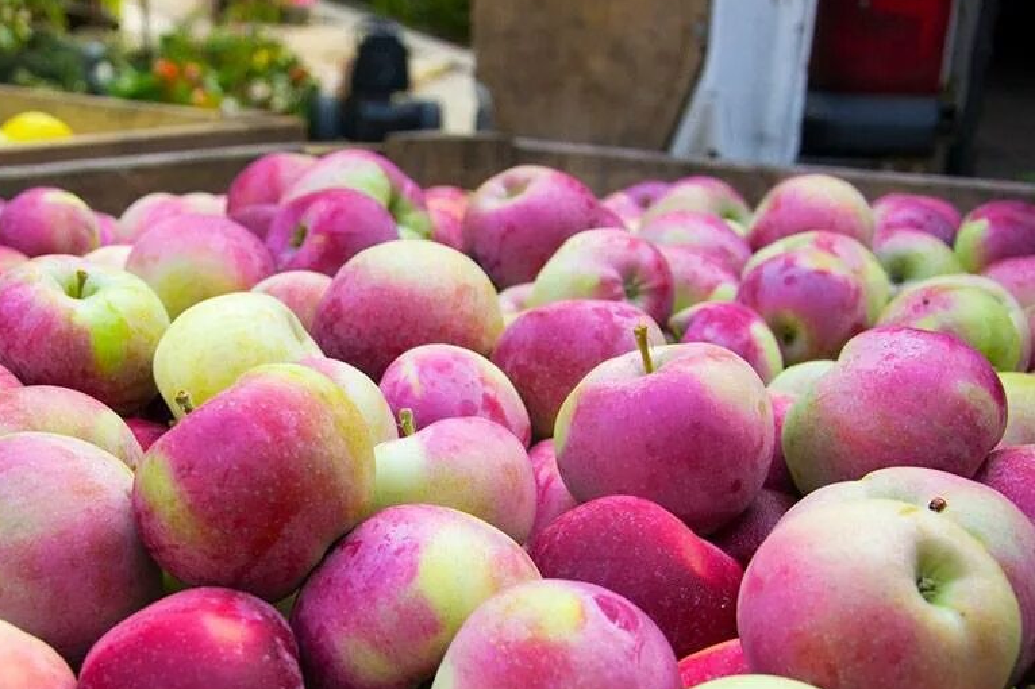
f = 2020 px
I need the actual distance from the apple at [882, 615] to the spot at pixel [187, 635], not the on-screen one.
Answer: 0.196 m
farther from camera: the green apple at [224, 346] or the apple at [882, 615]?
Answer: The green apple
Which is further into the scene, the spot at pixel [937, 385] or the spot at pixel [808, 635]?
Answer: The spot at pixel [937, 385]
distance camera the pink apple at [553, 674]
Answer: 0.566 m
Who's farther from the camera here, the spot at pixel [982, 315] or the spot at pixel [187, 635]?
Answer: The spot at pixel [982, 315]
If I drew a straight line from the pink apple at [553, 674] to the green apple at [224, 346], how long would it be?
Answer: 0.228 m
